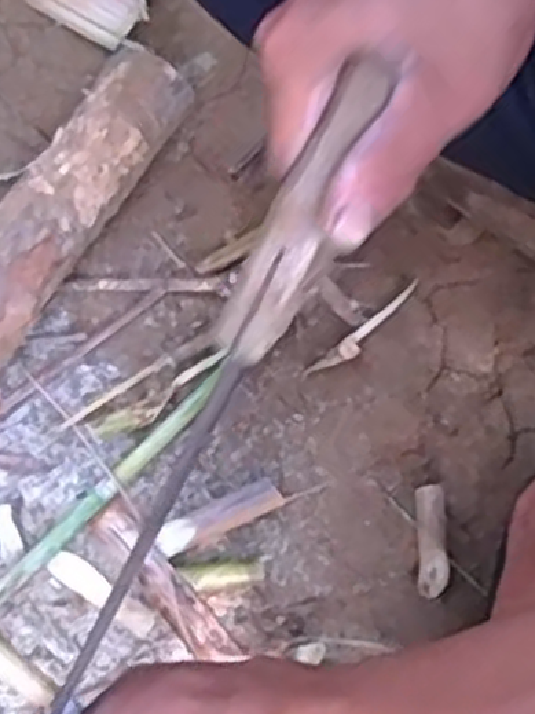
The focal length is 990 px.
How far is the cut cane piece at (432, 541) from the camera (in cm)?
56.3
